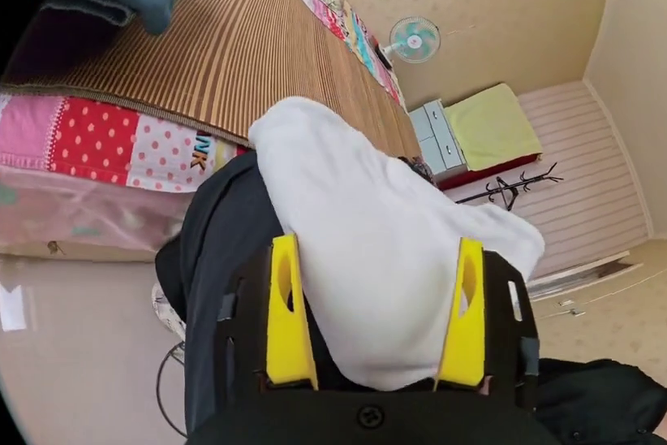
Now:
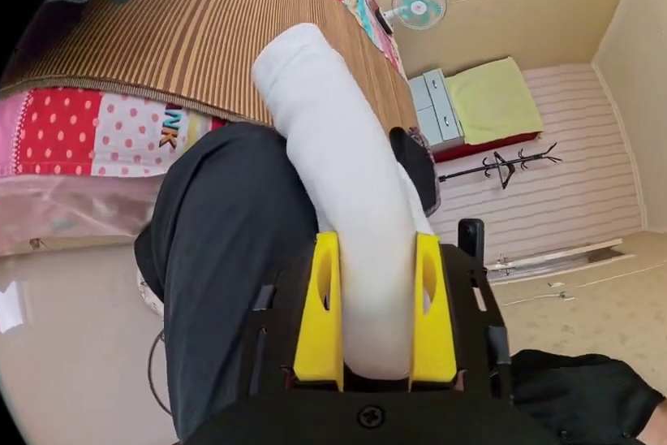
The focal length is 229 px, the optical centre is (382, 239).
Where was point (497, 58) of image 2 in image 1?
[491, 85]
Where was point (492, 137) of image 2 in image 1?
[494, 162]
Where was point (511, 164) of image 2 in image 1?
[514, 187]
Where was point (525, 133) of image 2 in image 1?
[525, 156]
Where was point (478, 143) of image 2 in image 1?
[480, 169]
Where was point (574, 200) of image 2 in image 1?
[578, 217]
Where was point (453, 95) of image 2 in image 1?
[453, 124]
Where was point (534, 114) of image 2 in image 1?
[532, 137]
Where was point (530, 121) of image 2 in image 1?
[529, 143]
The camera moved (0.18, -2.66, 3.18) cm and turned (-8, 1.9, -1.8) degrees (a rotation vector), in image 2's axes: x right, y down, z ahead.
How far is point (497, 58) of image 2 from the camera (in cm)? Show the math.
In image 1: (491, 85)
Lens distortion: too large to triangulate
Depth ≈ 222.7 cm
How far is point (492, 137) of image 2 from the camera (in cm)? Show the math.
In image 1: (494, 162)
Lens distortion: too large to triangulate
Depth ≈ 248.2 cm
